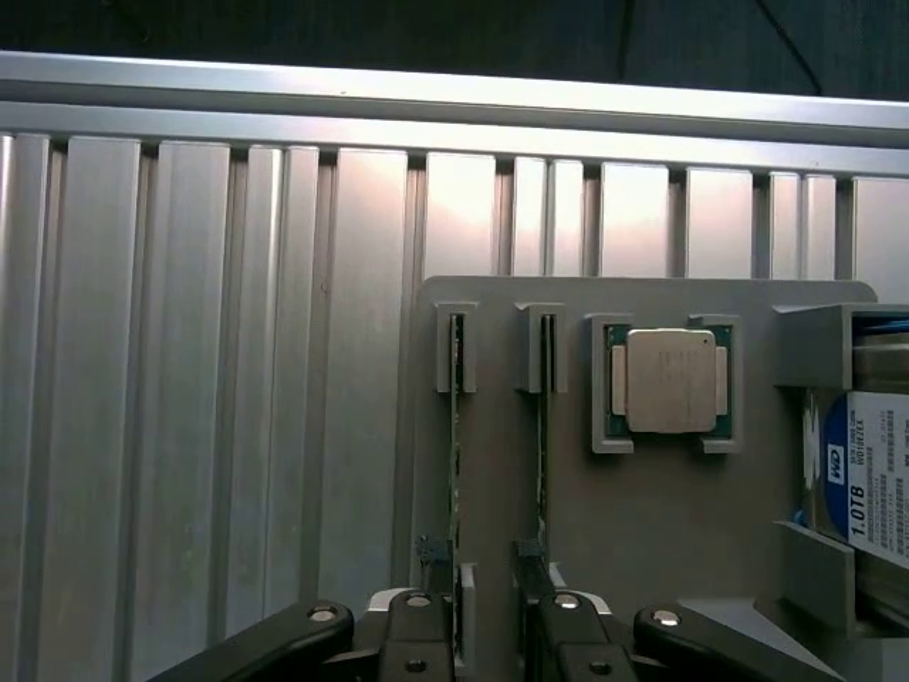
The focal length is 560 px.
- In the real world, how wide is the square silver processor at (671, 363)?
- 1.5 inches
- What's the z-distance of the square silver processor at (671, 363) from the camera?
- 9.1 inches
